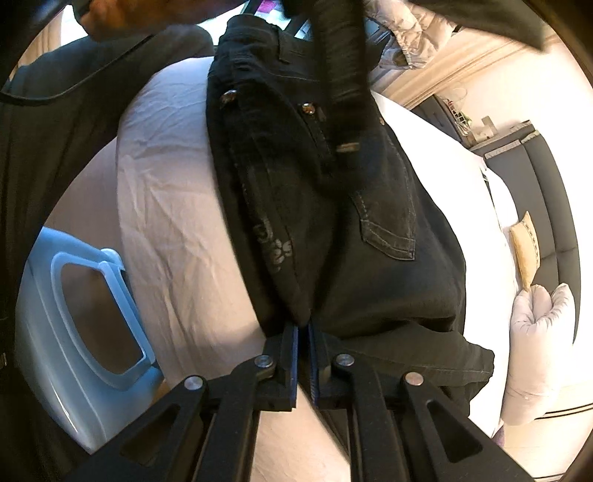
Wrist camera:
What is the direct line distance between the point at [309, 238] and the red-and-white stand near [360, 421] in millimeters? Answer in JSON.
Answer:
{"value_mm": null}
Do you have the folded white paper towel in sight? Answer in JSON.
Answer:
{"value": false}
